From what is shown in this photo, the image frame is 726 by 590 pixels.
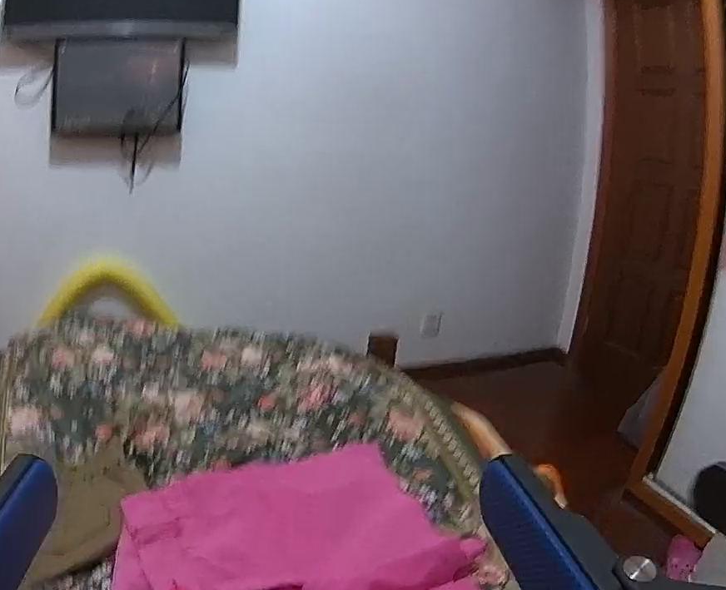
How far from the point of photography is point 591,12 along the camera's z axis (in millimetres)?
2060

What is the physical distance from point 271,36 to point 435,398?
4.218ft

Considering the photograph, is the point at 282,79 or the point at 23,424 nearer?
the point at 23,424

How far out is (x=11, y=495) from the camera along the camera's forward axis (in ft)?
0.272

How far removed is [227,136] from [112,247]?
50.8 cm

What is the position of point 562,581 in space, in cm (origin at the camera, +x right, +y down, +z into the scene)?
(4.0, 5.3, 8.1)

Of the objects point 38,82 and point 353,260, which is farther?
point 353,260

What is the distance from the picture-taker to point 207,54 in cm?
142.3

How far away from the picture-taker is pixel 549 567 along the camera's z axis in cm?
8.7

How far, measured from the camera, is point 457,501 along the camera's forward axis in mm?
572

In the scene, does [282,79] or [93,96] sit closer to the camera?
[93,96]

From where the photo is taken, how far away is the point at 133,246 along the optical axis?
1.487 meters

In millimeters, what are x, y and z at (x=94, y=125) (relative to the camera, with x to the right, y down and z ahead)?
(-750, -501, 1266)

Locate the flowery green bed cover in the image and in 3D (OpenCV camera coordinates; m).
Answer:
(200, 378), at (-0.266, 0.137, 0.805)

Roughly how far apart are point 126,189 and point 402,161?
972 mm

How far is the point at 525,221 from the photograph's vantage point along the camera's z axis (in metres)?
2.204

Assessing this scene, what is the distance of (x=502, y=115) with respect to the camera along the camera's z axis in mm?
1989

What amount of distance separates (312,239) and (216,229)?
341mm
